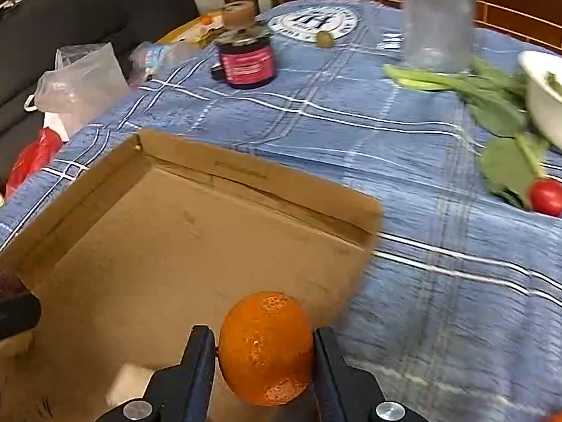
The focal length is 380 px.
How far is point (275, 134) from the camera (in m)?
0.32
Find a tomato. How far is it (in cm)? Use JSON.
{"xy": [546, 196], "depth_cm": 20.5}
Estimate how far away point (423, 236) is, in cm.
22.8
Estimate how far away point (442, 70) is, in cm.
33.3
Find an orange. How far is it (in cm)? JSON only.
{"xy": [265, 337], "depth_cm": 10.3}
